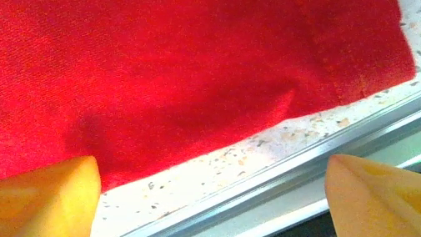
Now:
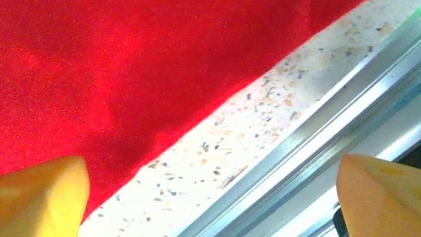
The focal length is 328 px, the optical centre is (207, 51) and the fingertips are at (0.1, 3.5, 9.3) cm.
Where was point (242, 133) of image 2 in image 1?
[190, 179]
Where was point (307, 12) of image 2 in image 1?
[288, 102]
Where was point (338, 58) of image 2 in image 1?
[297, 137]
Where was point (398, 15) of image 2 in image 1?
[357, 114]
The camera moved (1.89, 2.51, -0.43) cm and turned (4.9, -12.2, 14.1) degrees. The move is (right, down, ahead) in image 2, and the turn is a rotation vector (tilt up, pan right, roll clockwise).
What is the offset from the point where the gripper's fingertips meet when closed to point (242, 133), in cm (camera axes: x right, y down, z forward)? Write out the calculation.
Same point in image 1: (190, 179)
Lens distortion: small
Corrected for the turn = (190, 179) rotated by (-4.9, 12.2, -14.1) degrees = (298, 207)
Parallax in y = 207 - 133 = 74 px
Pixels from centre = 207 - 51 = 156 px
Depth = (focal length × move down - pixels from centre × move ahead) / parallax = (328 × 2.51 - 156 × (-0.43)) / 74 = (823.28 - (-67.08)) / 74 = 890.36 / 74 = 12.0 cm
Right of the camera = (x - centre x) × depth / focal length = (242 - 207) × 12.0 / 328 = 1.3 cm
Down from the camera = (y - centre y) × depth / focal length = (133 - 51) × 12.0 / 328 = 3.0 cm
Offset = (right, down, depth) - fingertips = (1.3, 3.0, 12.0) - (0.1, 3.5, 9.3) = (1.2, -0.5, 2.7) cm
Between the fingers? no
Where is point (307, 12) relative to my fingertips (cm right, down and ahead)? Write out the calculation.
Same point in image 1: (288, 102)
Lens distortion: small
Corrected for the turn = (288, 102) rotated by (-4.9, 12.2, -14.1) degrees = (384, 104)
Parallax in y = 104 - 12 = 92 px
Pixels from centre = 104 - 51 = 53 px
Depth = (focal length × move down - pixels from centre × move ahead) / parallax = (328 × 2.51 - 53 × (-0.43)) / 92 = (823.28 - (-22.79)) / 92 = 846.07 / 92 = 9.2 cm
Right of the camera = (x - centre x) × depth / focal length = (307 - 207) × 9.2 / 328 = 2.8 cm
Down from the camera = (y - centre y) × depth / focal length = (12 - 51) × 9.2 / 328 = -1.1 cm
Offset = (right, down, depth) - fingertips = (2.8, -1.1, 9.2) - (0.1, 3.5, 9.3) = (2.7, -4.6, -0.1) cm
Between the fingers? no
